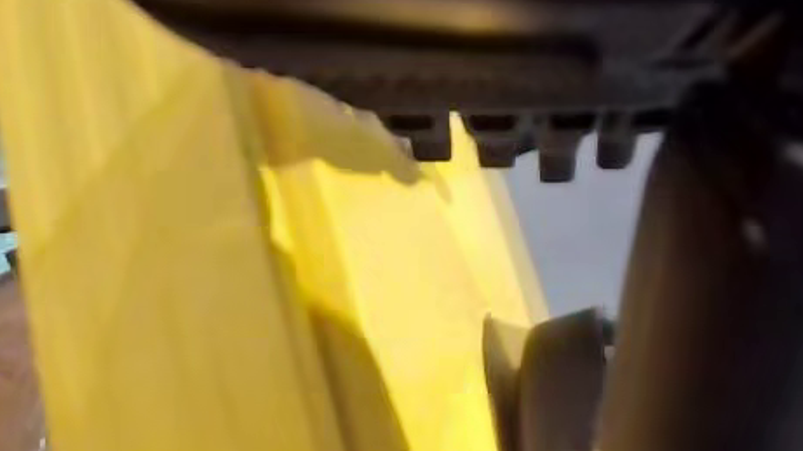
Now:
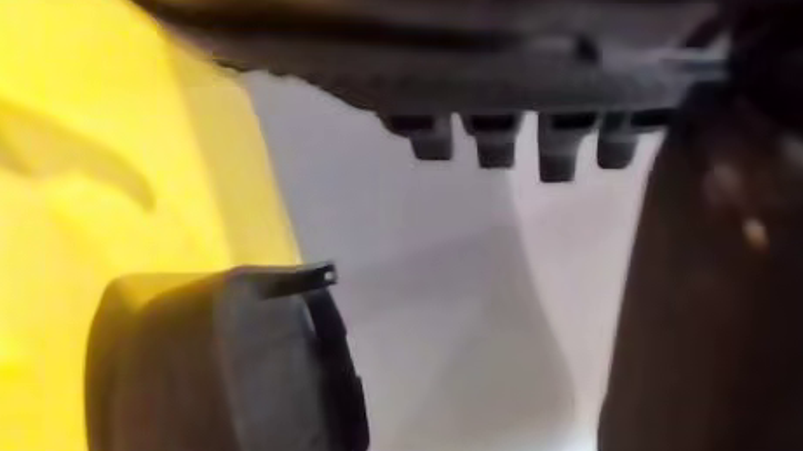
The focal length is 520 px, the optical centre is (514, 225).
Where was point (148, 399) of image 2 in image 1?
[563, 413]
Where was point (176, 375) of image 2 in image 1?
[585, 392]
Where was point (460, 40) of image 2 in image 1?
on the gripper
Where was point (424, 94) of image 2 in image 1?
on the gripper
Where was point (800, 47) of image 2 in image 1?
on the gripper
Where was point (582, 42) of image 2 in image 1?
on the gripper
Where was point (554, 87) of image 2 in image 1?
on the gripper
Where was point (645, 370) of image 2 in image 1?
on the gripper
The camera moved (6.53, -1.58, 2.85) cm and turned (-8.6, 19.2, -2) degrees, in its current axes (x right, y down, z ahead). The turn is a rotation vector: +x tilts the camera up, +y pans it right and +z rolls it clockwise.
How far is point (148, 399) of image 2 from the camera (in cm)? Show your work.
Same point in image 1: (563, 413)
Lens distortion: small
With the camera's turn undone = (563, 413) rotated by (8.6, -19.2, 2) degrees = (382, 330)
Shift in x = 382 - 148 = 234 px
Pixels from centre = 382 - 514 = -132 px
Depth = (focal length * move right - pixels from centre * move ahead) / shift = (520 * 6.53 - (-132) * 2.85) / 234 = (3395.6 - (-376.2)) / 234 = 3771.8 / 234 = 16.1 cm
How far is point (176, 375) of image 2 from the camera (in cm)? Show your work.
Same point in image 1: (585, 392)
Lens distortion: small
With the camera's turn undone = (585, 392) rotated by (8.6, -19.2, 2) degrees = (405, 309)
Shift in x = 405 - 176 = 229 px
Pixels from centre = 405 - 514 = -109 px
Depth = (focal length * move right - pixels from centre * move ahead) / shift = (520 * 6.53 - (-109) * 2.85) / 229 = (3395.6 - (-310.65)) / 229 = 3706.25 / 229 = 16.2 cm
